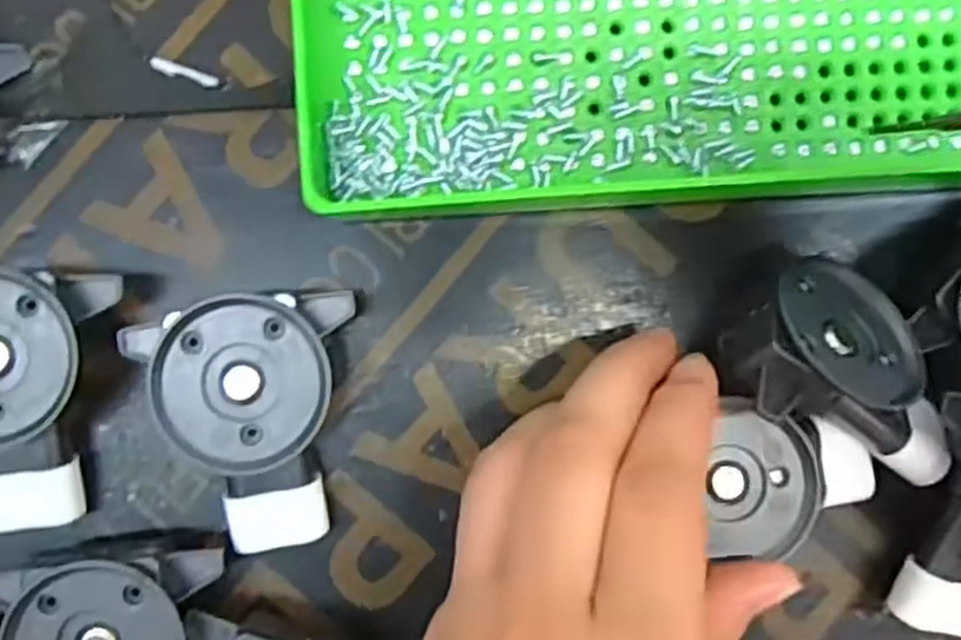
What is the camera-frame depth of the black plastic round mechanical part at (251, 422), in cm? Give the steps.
Opposite edges: (239, 293), (239, 554)
True span across the line of sight ≈ 6.7 cm
Span in the image = 554 - 293 = 261 px
Focal length ≈ 840 px
Depth = focal length · true span / span in the image = 840 · 6.7 / 261 = 21.6 cm
